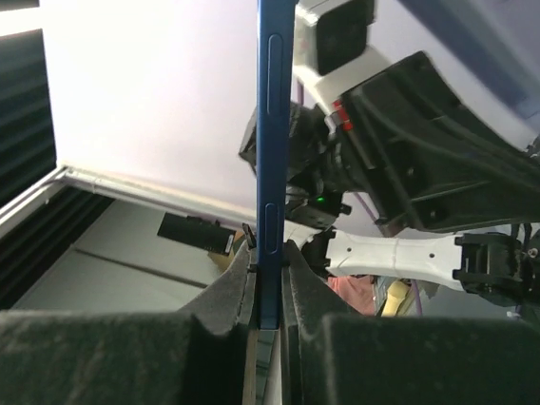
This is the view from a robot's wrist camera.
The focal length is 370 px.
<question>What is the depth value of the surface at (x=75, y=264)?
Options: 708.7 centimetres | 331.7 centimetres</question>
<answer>331.7 centimetres</answer>
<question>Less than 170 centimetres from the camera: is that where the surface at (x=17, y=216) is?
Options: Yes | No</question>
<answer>Yes</answer>
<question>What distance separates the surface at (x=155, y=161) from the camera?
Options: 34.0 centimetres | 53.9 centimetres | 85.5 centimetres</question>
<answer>85.5 centimetres</answer>
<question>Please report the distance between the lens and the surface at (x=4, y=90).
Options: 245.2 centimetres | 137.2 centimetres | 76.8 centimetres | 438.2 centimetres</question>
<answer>245.2 centimetres</answer>
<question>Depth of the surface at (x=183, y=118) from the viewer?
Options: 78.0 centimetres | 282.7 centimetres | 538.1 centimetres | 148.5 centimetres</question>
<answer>78.0 centimetres</answer>
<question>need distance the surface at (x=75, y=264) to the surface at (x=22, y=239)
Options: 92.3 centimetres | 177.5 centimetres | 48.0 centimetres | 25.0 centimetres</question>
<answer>48.0 centimetres</answer>
